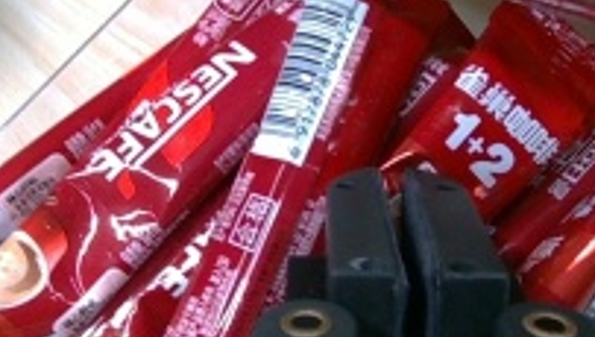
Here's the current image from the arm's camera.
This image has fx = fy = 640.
Distance from camera: which is greater, the surface at (74, 92) or the red coffee sachets near (186, 200)? Answer: I'd go with the surface at (74, 92).
Distance from camera: which is greater, the surface at (74, 30) or the surface at (244, 1)? Answer: I'd go with the surface at (74, 30).
Distance from camera: which is greater, the surface at (561, 80) or the surface at (276, 51)? Answer: I'd go with the surface at (276, 51).
Distance from camera: which is greater, the surface at (65, 121) or the surface at (77, 238)? Answer: I'd go with the surface at (65, 121).
What is the true 3D distance from the red coffee sachets near (186, 200) to the surface at (65, 121)? Answer: roughly 4.0cm
Using depth, how far is the surface at (77, 238) from the surface at (74, 30)? Answer: Looks like 17.8cm.
I'm wondering how far the surface at (276, 51) is from the surface at (244, 1). Answer: Roughly 2.0cm.
